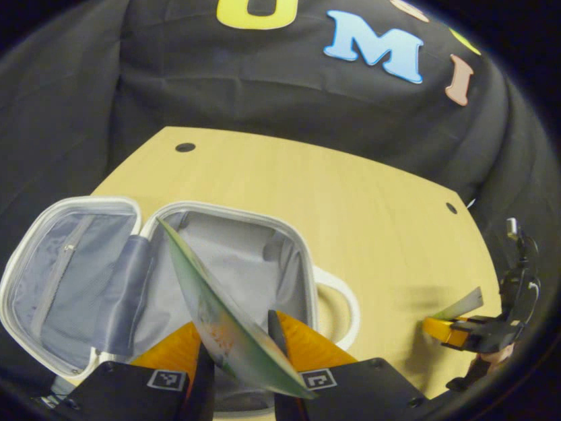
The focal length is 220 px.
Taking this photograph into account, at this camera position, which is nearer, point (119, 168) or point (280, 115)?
point (119, 168)

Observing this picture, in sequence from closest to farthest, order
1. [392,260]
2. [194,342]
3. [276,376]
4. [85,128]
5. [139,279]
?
[276,376] < [194,342] < [139,279] < [392,260] < [85,128]

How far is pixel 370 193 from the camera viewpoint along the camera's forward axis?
549 mm

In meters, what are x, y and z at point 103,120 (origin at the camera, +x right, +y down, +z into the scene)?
(-0.834, -0.536, 0.705)

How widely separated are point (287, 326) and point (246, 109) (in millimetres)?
859

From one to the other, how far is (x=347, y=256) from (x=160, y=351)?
0.360 metres

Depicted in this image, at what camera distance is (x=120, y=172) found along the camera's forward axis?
0.436m

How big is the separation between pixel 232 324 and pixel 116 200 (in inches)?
12.85

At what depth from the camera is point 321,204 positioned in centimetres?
47.4

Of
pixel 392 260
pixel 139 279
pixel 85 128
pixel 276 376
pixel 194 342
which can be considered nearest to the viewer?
pixel 276 376

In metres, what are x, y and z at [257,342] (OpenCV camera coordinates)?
(-0.007, 0.059, 0.070)

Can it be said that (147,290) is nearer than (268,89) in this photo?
Yes

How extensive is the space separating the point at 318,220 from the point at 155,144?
54.1 centimetres

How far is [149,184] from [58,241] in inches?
9.99

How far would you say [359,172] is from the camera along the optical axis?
0.622m

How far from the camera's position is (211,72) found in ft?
2.210

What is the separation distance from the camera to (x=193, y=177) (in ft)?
1.524

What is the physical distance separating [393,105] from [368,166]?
1.161 feet

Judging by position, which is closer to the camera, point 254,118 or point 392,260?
point 392,260

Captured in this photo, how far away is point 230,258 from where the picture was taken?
329 mm

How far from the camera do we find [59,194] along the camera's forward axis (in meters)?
0.561

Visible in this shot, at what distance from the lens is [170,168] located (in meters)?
0.478

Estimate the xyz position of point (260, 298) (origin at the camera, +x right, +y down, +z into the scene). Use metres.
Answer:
(-0.026, 0.146, 0.292)
